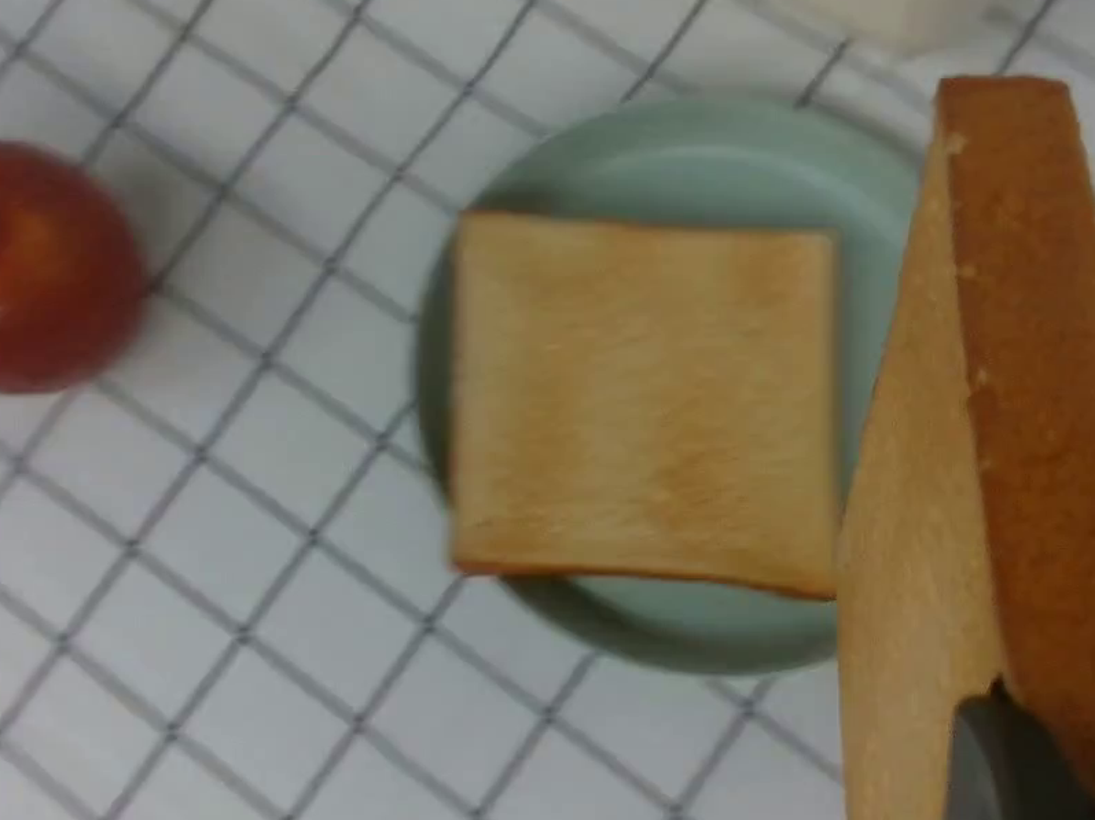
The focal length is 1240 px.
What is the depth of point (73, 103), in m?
0.453
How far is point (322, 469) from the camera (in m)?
0.419
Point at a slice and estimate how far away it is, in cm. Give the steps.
Location: (643, 385)
Opposite edges: (453, 392), (836, 416)
Apparent span = sqrt((836 - 453)**2 + (416 - 392)**2) = 384 px
True span ~ 11.4 cm
Depth = focal length * true span / apparent span = 1240 * 11.4 / 384 = 36.8 cm
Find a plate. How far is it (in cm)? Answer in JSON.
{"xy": [686, 162], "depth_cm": 40.8}
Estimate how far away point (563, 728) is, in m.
0.392
